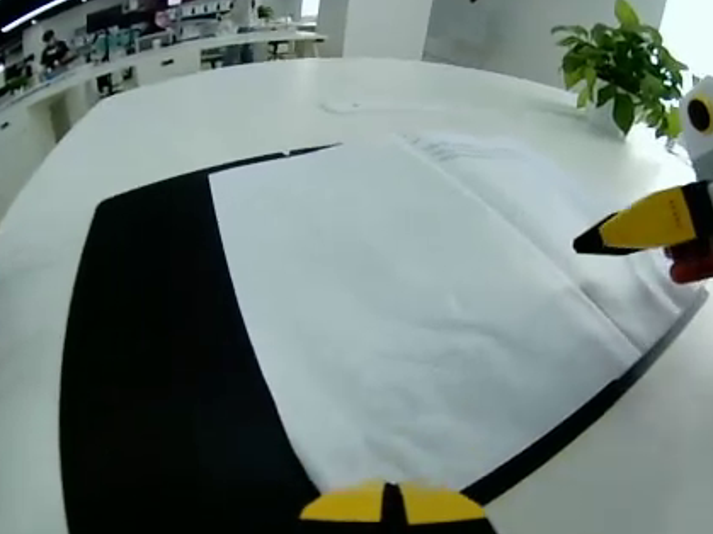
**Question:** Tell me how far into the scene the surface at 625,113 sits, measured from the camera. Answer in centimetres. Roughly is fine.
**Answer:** Roughly 59 cm

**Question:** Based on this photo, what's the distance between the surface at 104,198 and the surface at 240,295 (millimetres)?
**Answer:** Roughly 214 mm

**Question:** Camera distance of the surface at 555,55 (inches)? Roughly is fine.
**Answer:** Roughly 82 in

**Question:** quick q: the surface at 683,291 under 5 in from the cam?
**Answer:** No

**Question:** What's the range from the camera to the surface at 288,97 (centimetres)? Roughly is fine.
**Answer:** Roughly 51 cm

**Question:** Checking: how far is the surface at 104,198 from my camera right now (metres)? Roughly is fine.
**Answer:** Roughly 0.27 m

